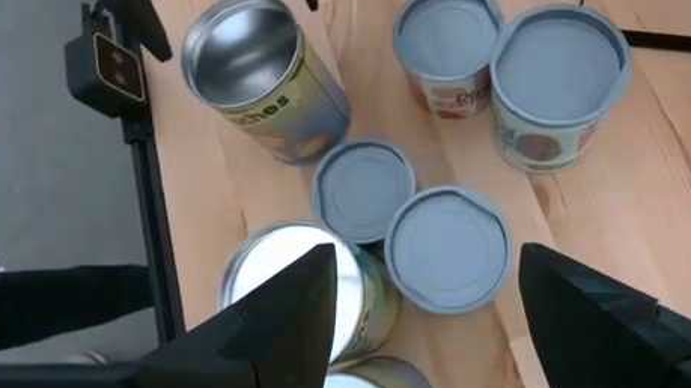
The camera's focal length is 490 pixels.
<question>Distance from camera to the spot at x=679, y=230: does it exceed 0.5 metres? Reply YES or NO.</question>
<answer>NO</answer>
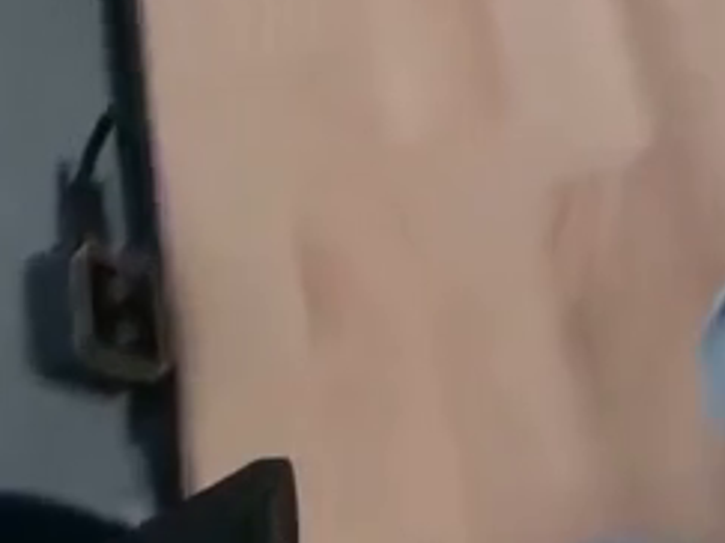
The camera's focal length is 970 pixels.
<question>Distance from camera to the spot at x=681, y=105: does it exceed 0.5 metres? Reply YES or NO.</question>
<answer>NO</answer>
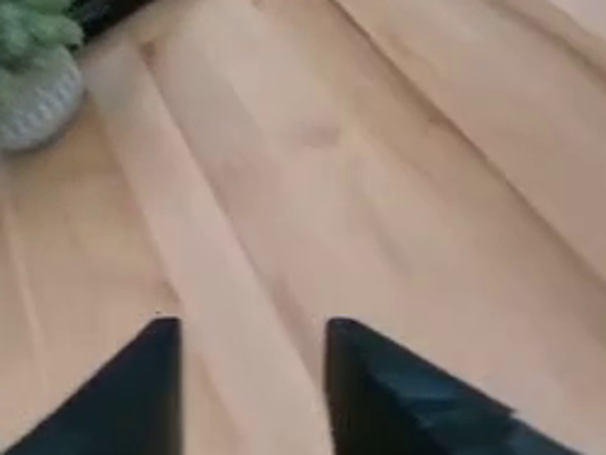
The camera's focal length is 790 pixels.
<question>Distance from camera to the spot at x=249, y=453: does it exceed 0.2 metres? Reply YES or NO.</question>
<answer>YES</answer>
